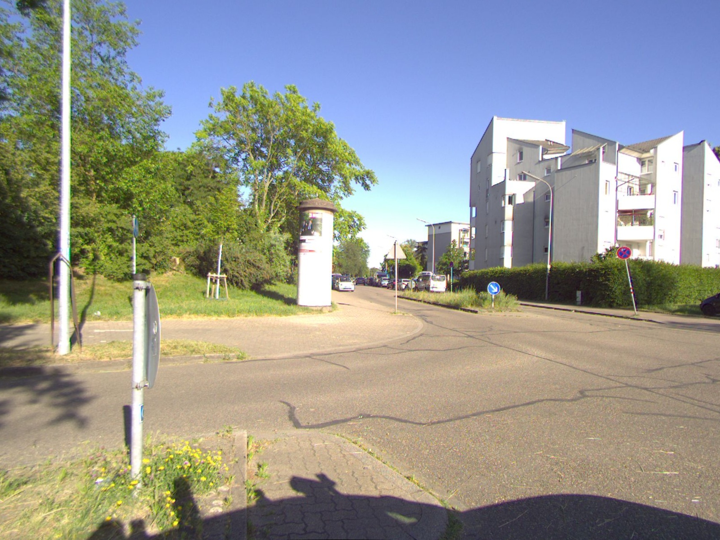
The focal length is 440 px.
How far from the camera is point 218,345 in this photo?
8592mm

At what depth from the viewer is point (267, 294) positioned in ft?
68.4

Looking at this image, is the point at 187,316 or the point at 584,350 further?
the point at 187,316

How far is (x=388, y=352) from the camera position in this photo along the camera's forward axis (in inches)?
366

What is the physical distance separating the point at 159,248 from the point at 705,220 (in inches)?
2223

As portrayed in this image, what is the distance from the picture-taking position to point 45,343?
8.01m

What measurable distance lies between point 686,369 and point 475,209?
50403mm

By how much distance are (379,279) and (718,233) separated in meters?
42.1

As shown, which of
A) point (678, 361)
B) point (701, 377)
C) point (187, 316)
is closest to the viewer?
point (701, 377)

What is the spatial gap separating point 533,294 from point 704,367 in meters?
27.0

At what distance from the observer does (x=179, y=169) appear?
4526cm

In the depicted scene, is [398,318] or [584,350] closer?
[584,350]

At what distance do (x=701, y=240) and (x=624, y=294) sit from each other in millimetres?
32454

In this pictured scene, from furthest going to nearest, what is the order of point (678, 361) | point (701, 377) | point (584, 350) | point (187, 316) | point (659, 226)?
1. point (659, 226)
2. point (187, 316)
3. point (584, 350)
4. point (678, 361)
5. point (701, 377)

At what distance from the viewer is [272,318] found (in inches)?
531

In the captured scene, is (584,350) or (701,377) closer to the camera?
(701,377)

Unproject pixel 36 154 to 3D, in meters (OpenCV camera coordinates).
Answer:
(-12.35, -4.24, 16.38)

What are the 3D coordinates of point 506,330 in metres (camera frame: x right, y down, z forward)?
(4.30, 1.72, 13.30)

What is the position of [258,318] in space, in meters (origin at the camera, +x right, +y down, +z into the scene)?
(-3.11, 1.42, 13.41)

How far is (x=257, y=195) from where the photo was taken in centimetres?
3312

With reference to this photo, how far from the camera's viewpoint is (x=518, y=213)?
49824 millimetres

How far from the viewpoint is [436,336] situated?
38.2 ft

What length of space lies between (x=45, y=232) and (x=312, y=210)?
13.0 m
